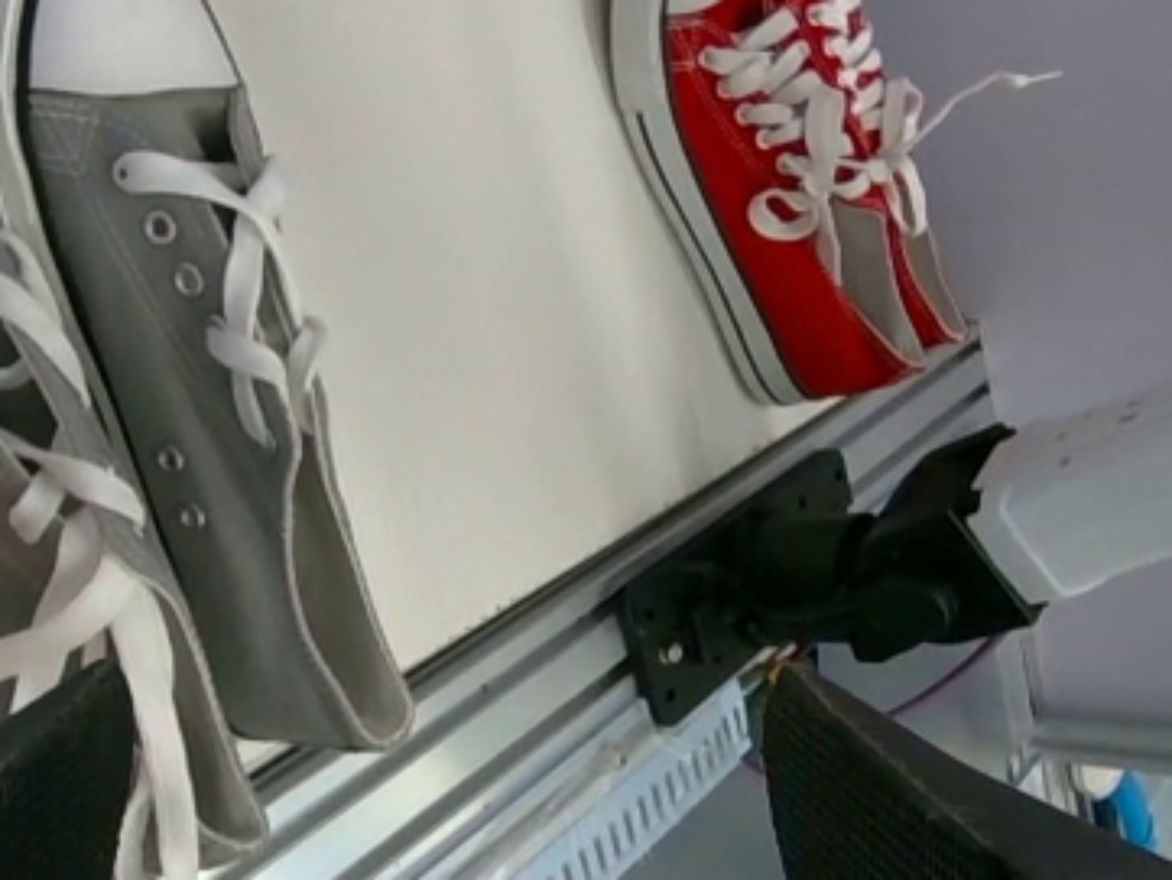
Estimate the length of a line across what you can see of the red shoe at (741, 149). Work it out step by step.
Real size ≈ 8.9 cm
Opposite edges: (656, 190), (844, 101)
Size in the image = √((844 - 656)² + (190 - 101)²) = 208 px
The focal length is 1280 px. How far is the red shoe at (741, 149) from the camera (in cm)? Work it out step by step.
Distance = focal length · real size / size in the image = 1280 · 8.9 / 208 = 54.8 cm
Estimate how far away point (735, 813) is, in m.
0.632
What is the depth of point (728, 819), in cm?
62.7
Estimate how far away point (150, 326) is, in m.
0.350
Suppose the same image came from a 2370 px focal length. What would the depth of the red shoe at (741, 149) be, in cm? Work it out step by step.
Distance = focal length · real size / size in the image = 2370 · 8.9 / 208 = 101.4 cm
